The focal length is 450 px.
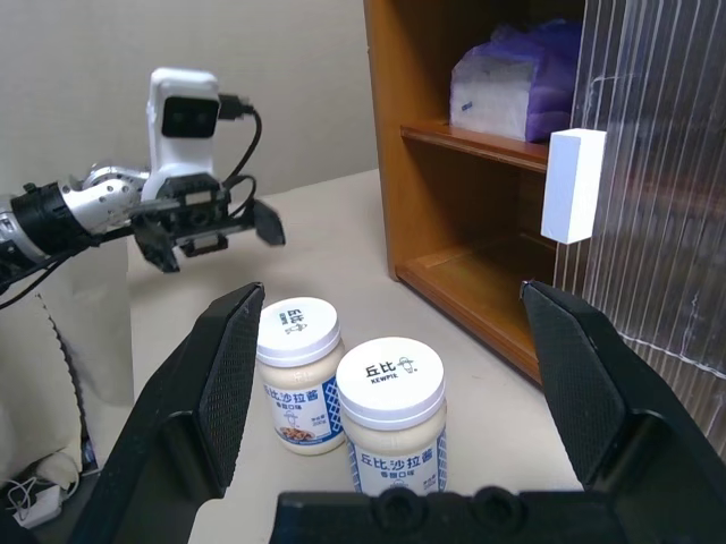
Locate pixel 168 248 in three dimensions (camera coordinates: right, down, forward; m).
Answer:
(-0.134, -0.016, 0.317)

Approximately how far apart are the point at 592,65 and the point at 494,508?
0.724 feet

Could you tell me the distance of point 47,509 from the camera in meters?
1.039

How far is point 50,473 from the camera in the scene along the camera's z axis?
1.095m

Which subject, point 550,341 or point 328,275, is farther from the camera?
point 328,275

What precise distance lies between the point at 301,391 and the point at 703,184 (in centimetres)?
22.5

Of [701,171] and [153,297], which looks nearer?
[701,171]

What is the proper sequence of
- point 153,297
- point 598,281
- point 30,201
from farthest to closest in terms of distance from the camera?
1. point 153,297
2. point 30,201
3. point 598,281

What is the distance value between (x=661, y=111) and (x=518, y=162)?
0.329 feet

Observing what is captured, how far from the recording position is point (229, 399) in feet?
0.266

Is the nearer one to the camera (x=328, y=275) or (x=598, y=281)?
(x=598, y=281)

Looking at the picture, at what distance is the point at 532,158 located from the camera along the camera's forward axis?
27.9 centimetres

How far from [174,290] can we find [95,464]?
96.0cm

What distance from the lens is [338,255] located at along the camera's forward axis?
0.541 meters

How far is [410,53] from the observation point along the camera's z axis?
0.383 metres

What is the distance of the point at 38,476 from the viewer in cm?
108.9

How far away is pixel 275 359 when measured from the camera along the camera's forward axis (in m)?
0.258

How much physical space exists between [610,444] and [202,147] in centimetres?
34.8

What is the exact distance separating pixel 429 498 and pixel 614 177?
213mm

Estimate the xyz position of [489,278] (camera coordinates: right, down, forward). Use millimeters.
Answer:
(125, 6, 427)

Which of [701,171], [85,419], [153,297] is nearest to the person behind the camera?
[701,171]

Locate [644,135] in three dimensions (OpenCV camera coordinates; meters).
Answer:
(0.131, -0.062, 0.202)

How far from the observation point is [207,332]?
0.083m
